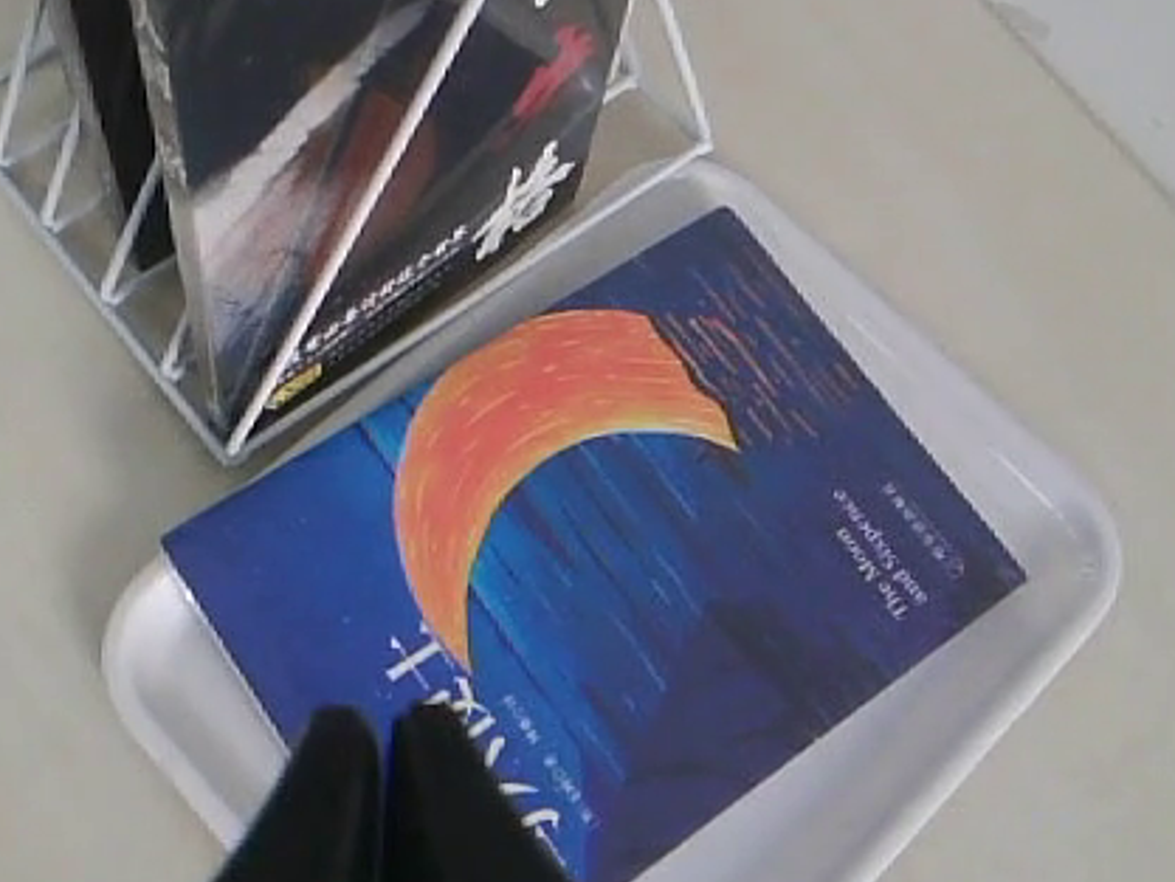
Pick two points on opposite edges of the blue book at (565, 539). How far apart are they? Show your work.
True size ≈ 14.4 cm
Edges: (440, 374), (752, 785)
Size in the image = √((752 − 440)² + (785 − 374)²) = 516 px
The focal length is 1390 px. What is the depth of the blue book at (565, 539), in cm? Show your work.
Distance = focal length × true size ÷ size in the image = 1390 × 14.4 ÷ 516 = 38.8 cm
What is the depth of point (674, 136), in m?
0.468
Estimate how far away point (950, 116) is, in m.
0.486
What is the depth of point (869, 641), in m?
0.397
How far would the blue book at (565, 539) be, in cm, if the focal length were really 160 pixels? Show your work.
Distance = focal length × true size ÷ size in the image = 160 × 14.4 ÷ 516 = 4.5 cm
